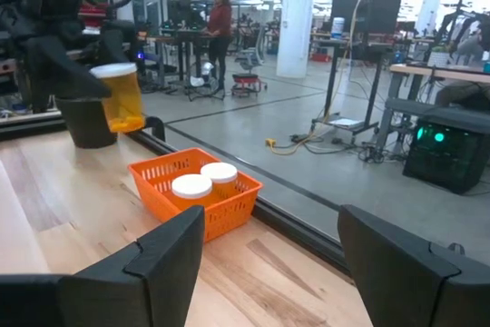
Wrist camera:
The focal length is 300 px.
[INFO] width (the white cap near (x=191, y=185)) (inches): 1.7
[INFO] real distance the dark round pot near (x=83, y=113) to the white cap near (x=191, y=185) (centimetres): 33.6
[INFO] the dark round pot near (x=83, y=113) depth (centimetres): 53.7
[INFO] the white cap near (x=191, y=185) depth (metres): 0.330
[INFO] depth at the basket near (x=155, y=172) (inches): 16.4
